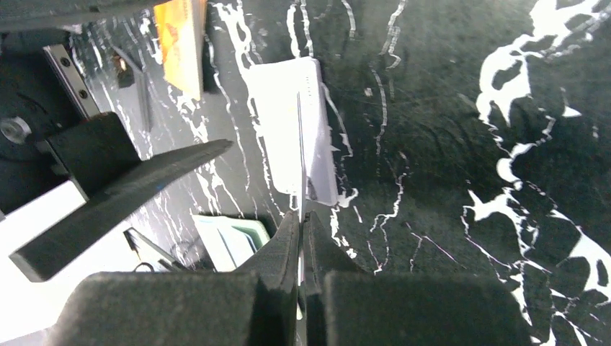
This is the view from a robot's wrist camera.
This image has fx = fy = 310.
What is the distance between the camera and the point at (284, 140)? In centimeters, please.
19.8 cm
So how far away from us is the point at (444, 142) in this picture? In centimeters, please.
13.4 cm
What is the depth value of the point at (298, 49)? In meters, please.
0.169 m
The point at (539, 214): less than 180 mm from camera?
Yes
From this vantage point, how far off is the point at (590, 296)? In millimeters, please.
118 mm
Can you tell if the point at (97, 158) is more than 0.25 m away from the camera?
No
